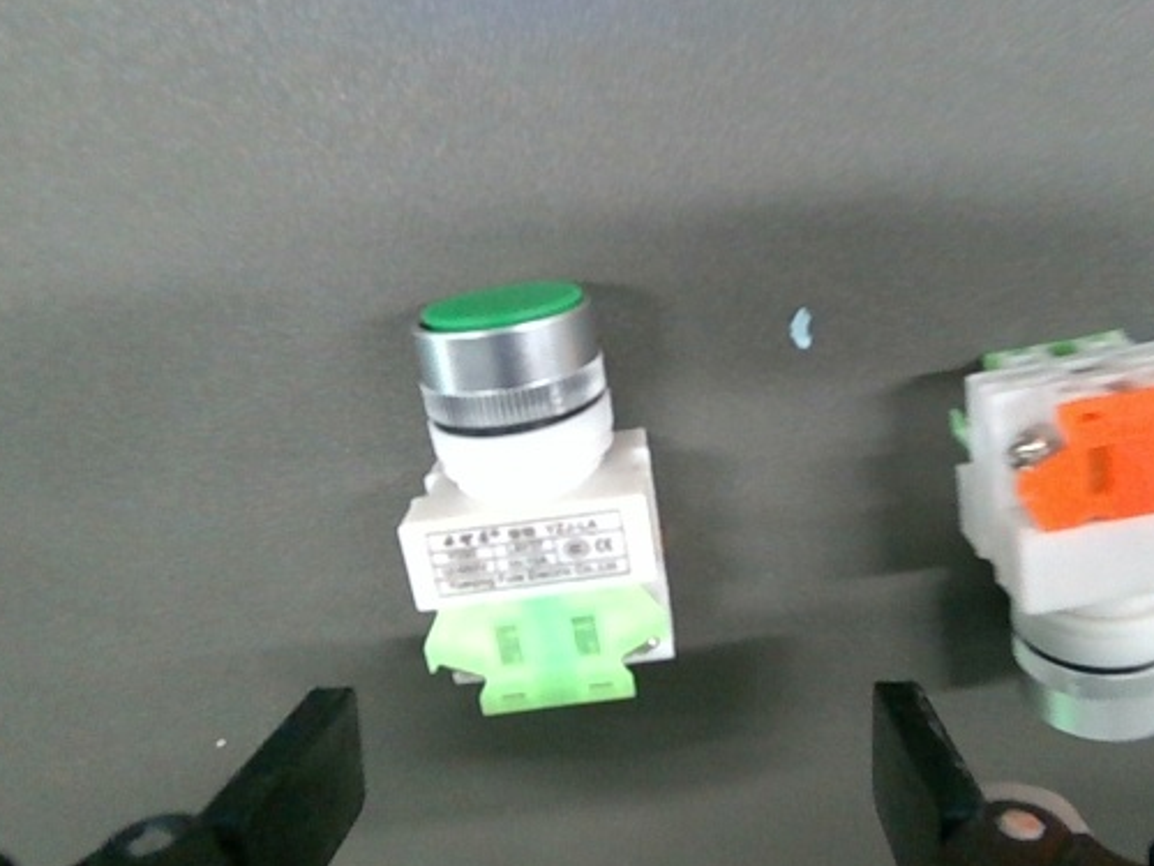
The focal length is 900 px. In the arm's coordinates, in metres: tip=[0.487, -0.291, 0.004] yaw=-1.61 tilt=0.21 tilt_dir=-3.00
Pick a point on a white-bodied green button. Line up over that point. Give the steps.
White-bodied green button: pixel (525, 513)
Where the gripper would land: (621, 711)
Offset right in the picture ≈ -0.011 m
Offset up in the picture ≈ 0.055 m
Picture right, in the arm's axes = (cos(yaw), sin(yaw)) = (cos(-1.61), sin(-1.61)) = (-0.039, -0.999)
Picture up, in the arm's axes = (-sin(yaw), cos(yaw)) = (0.999, -0.039)
Move = offset right * picture right + offset up * picture up = -0.011 * (-0.039, -0.999) + 0.055 * (0.999, -0.039) = (0.055, 0.009) m
New position = tip + move = (0.487, -0.291) + (0.055, 0.009) = (0.542, -0.282) m
Length of the move = sqrt(0.055^2 + 0.009^2) = 0.056 m
Lined up before the move (within 0.02 m)? 0.056 >= 0.02, so no
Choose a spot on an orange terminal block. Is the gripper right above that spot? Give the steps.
Orange terminal block: pixel (1108, 513)
Where the gripper would land: (621, 711)
Offset right in the picture ≈ 0.075 m
Offset up in the picture ≈ 0.053 m
Picture right, in the arm's axes = (cos(yaw), sin(yaw)) = (cos(-1.61), sin(-1.61)) = (-0.039, -0.999)
Picture up, in the arm's axes = (-sin(yaw), cos(yaw)) = (0.999, -0.039)
Move = offset right * picture right + offset up * picture up = 0.075 * (-0.039, -0.999) + 0.053 * (0.999, -0.039) = (0.050, -0.077) m
New position = tip + move = (0.487, -0.291) + (0.050, -0.077) = (0.537, -0.368) m
Length of the move = sqrt(0.050^2 + (-0.077)^2) = 0.092 m
Lined up (within 0.02 m)? 0.092 >= 0.02, so no
